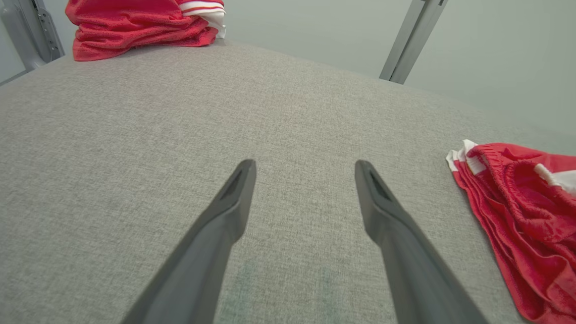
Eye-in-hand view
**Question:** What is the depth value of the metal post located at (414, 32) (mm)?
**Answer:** 595 millimetres

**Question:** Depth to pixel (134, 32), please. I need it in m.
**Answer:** 0.289 metres

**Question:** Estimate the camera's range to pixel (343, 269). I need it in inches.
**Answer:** 6.1 inches

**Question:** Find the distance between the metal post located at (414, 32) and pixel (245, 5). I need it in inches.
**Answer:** 17.0 inches

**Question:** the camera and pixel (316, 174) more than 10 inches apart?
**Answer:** no

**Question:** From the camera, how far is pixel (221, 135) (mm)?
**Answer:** 215 millimetres

